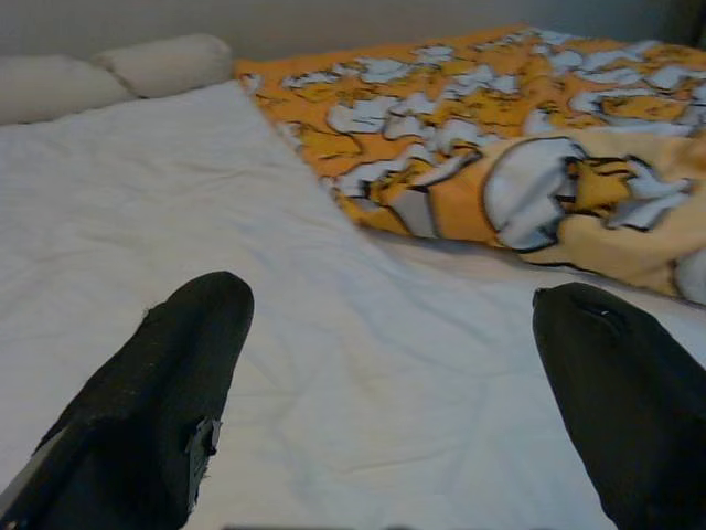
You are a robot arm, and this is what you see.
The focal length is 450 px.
(1) Using depth, how far is the spot at pixel 420,399 from the spot at pixel 580,42 in cm?
Solution: The straight-line distance between the spot at pixel 420,399 and the spot at pixel 580,42 is 109.7 cm.
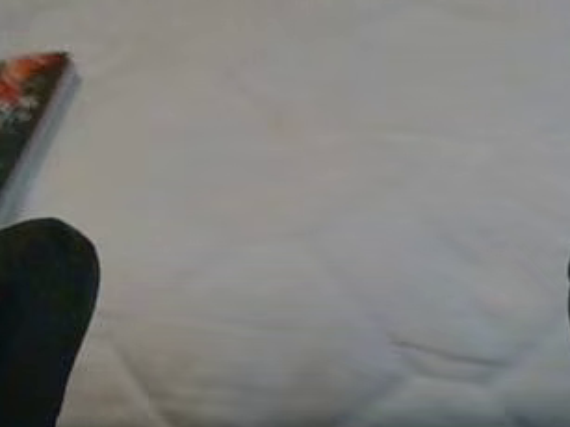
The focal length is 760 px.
(2) Using depth, how far is the spot at pixel 556,130 from the spot at pixel 474,407 in cm?
Solution: The straight-line distance between the spot at pixel 556,130 and the spot at pixel 474,407 is 18.2 cm.
